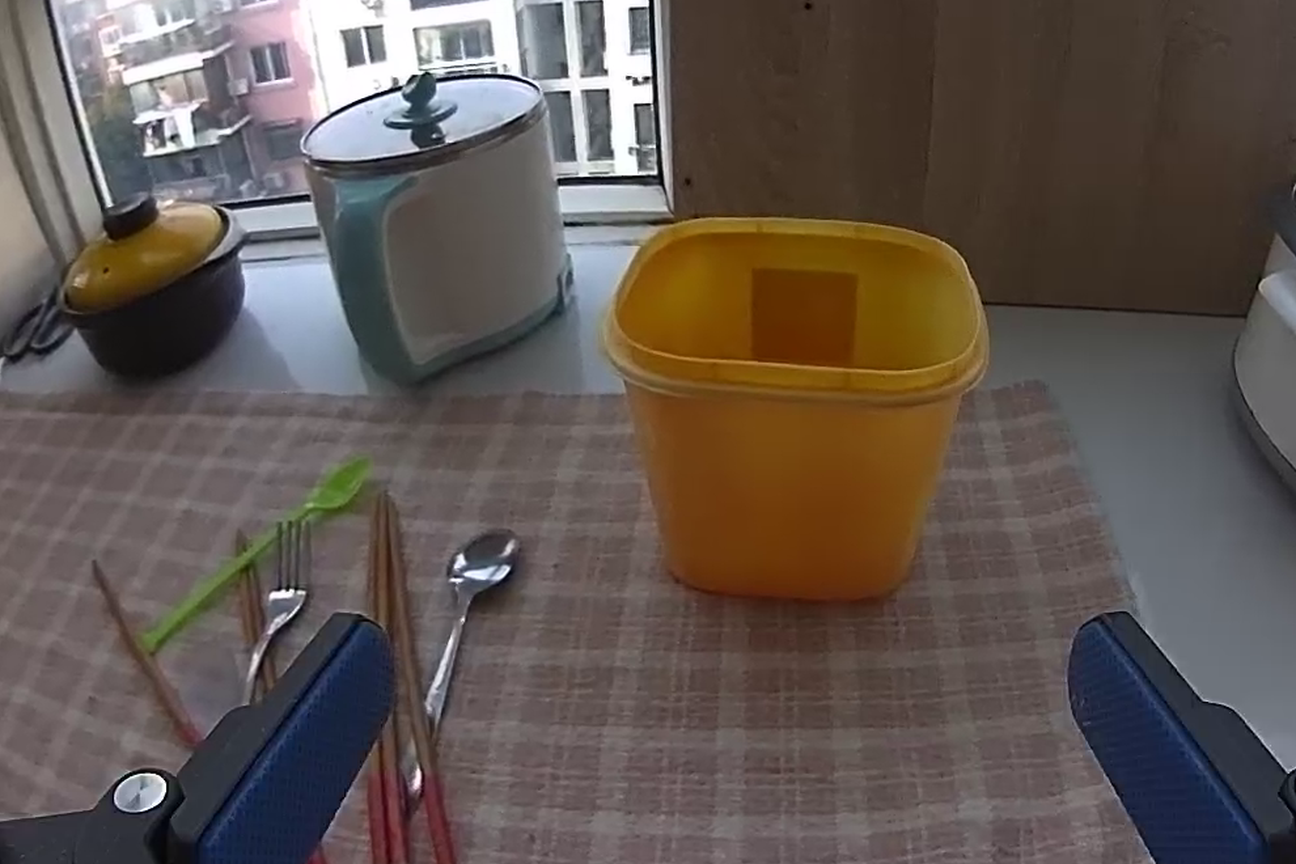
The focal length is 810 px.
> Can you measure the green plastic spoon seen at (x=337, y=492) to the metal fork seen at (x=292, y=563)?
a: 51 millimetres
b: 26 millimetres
a
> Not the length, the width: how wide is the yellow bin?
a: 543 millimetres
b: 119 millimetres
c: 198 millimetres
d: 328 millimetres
b
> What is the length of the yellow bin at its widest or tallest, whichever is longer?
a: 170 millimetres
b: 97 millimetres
a
